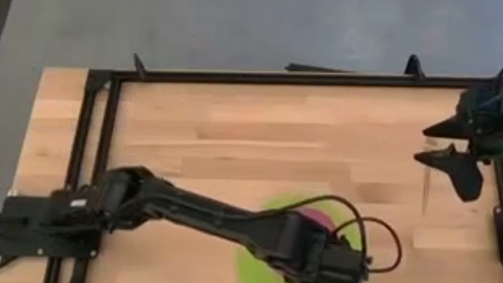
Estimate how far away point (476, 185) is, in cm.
68.8
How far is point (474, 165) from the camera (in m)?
0.687
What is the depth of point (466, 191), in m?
0.691
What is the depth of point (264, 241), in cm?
67.5
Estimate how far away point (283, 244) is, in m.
0.674
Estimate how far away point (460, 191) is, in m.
0.696
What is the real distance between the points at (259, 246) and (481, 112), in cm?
33.6
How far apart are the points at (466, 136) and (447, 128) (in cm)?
3.2
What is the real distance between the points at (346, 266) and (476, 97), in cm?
28.3
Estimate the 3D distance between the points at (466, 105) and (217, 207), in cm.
35.7
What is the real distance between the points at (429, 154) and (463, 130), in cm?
7.6
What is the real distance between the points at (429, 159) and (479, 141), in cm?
7.9
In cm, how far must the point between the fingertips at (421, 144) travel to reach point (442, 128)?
4.0
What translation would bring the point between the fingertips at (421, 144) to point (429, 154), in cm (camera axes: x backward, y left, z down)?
4.0, -0.2, 1.6
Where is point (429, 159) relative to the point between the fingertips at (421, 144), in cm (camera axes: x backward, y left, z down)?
4.0, -0.2, 2.3
